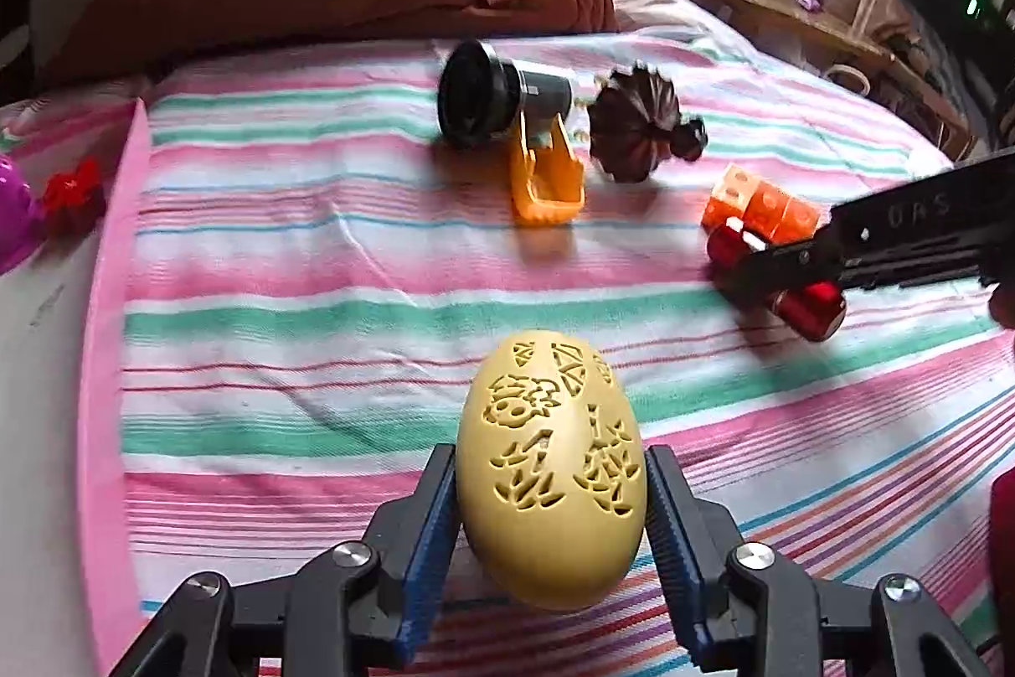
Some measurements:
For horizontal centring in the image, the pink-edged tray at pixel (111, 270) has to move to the right.
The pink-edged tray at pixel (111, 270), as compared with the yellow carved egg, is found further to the left in the image.
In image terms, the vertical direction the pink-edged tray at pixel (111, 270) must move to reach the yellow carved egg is down.
